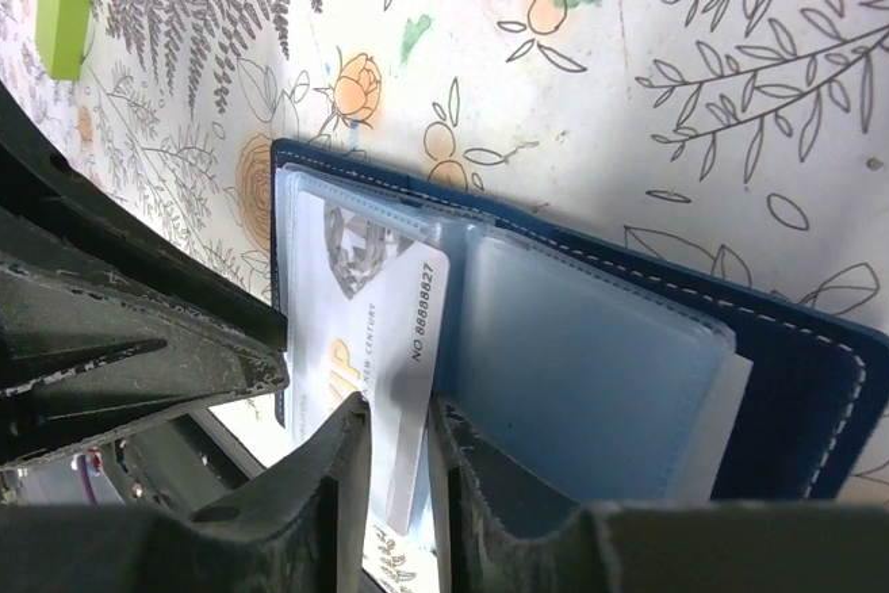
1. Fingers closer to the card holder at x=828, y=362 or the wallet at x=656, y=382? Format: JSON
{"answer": "wallet"}
